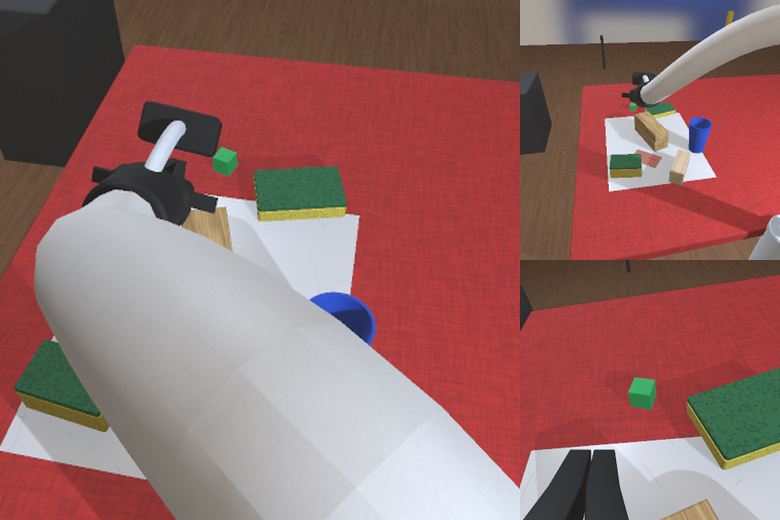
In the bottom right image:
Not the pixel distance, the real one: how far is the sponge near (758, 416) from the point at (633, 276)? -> I get 109.0 inches.
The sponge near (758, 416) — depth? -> The sponge near (758, 416) sits about 8.3 inches away.
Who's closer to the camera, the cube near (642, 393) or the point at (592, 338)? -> Going with the cube near (642, 393).
